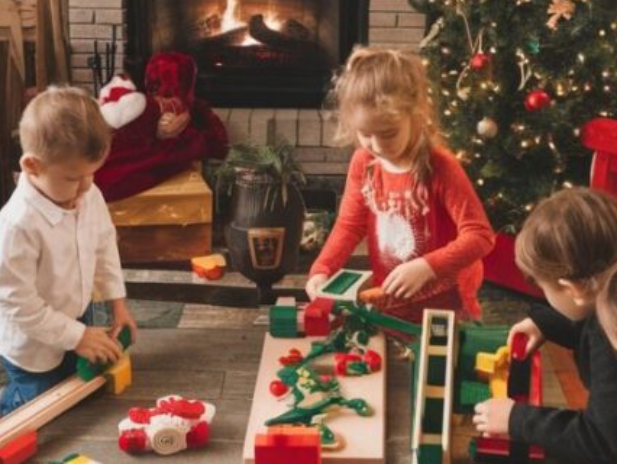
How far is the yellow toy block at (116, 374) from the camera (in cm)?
201.8
